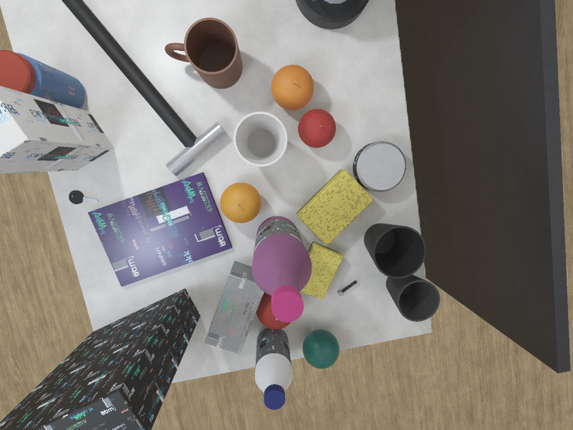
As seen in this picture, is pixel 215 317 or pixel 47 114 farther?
pixel 215 317

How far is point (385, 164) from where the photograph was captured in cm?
56.6

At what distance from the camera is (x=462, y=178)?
67.3 centimetres

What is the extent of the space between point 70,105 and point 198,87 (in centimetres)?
19.7

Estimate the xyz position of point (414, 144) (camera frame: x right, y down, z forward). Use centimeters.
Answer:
(32.5, -17.9, 85.9)

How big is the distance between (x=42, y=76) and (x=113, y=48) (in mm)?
121

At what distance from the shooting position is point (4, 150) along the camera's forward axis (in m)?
0.364

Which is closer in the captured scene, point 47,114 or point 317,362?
point 47,114

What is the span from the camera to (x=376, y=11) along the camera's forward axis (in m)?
0.561

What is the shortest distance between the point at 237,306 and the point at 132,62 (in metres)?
0.421

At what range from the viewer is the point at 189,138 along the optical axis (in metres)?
0.551

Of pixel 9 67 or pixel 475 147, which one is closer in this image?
pixel 9 67

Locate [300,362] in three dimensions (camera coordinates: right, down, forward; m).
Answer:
(0.064, 0.678, 1.558)

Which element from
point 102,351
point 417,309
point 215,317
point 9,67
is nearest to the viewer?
point 9,67

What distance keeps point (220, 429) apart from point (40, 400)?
1.415 meters

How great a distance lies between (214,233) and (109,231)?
177mm

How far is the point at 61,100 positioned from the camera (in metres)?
0.497

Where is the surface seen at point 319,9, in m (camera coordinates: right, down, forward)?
(0.052, -0.317, 0.523)

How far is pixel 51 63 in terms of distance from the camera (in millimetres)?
545

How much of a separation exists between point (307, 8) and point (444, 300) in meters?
1.430

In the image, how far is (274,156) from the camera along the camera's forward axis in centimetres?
52.4

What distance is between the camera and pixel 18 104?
1.253 feet

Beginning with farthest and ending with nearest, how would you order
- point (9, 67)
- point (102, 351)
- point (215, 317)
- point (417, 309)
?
point (417, 309), point (215, 317), point (102, 351), point (9, 67)
